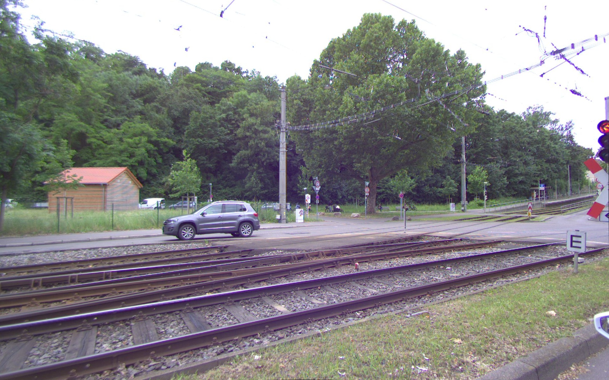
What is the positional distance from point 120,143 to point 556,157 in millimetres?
85210

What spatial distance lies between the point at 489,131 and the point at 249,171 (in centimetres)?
4677

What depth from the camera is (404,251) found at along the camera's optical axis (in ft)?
33.4

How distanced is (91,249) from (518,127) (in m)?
72.8

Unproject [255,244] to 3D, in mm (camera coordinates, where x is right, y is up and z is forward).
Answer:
(-1797, -1764, 10974)

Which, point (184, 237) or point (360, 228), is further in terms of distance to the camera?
point (360, 228)

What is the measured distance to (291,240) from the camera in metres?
11.9

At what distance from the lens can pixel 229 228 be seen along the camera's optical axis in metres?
14.3

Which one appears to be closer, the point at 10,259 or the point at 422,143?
the point at 10,259

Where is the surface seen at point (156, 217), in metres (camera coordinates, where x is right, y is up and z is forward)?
(-10.14, -1.65, 21.11)

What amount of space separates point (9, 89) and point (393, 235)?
1885cm

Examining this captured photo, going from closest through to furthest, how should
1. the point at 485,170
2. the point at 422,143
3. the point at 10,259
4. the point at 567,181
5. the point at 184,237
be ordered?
the point at 10,259
the point at 184,237
the point at 422,143
the point at 485,170
the point at 567,181

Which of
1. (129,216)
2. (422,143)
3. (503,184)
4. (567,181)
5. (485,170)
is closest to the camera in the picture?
(129,216)

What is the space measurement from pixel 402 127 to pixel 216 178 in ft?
116

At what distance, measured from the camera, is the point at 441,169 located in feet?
201

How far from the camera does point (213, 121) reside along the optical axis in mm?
51076

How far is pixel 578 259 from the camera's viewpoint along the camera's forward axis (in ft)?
25.3

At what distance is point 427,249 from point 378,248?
192 centimetres

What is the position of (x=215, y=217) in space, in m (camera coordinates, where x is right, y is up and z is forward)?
(-4.11, -1.10, 14.02)

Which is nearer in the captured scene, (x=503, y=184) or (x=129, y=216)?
(x=129, y=216)

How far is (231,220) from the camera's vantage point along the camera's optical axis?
563 inches

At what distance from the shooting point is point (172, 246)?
36.1ft

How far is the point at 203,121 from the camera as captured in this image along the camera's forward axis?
1988 inches
